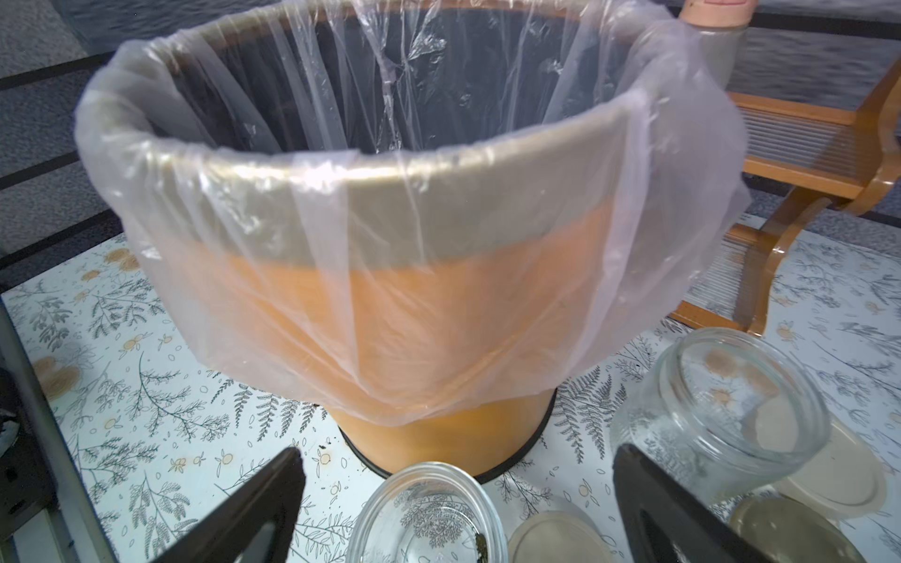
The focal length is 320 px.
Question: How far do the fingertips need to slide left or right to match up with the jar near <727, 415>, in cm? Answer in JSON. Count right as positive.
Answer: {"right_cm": 15.8}

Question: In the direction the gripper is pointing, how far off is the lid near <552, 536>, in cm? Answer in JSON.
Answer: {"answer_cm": 6.6}

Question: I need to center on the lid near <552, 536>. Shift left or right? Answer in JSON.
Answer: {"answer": "right"}

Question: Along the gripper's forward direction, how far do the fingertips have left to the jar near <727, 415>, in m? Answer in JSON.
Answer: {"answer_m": 0.071}

